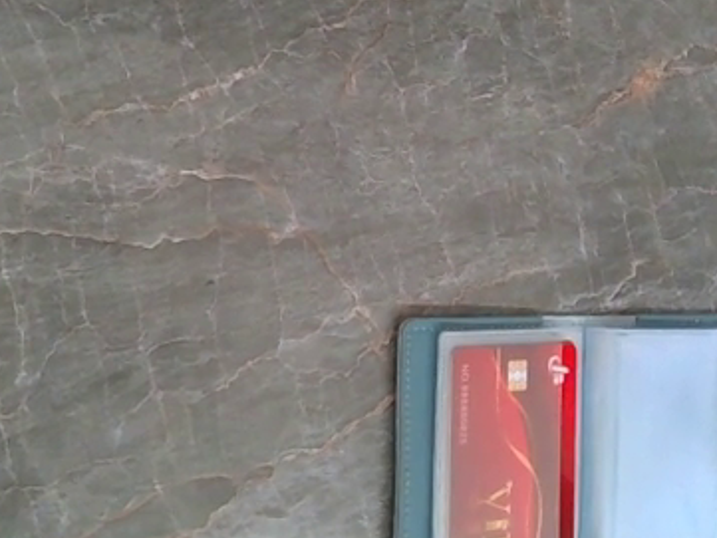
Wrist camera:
[request] how far behind the spot at (x=136, y=372), depth-wise, is the teal-blue folding card holder at (x=670, y=453)?
[reply] 6.1 cm
[request] how far behind the spot at (x=205, y=267), depth-wise, is the spot at (x=565, y=96)?
[reply] 4.4 cm
[request] What's the range from the camera to the spot at (x=98, y=501)?
[reply] 24.4 cm
[request] Say the depth of the spot at (x=453, y=451).
[reply] 27.2 cm
[request] What distance separates the spot at (x=132, y=110) from the camera?
[reply] 24.1 cm
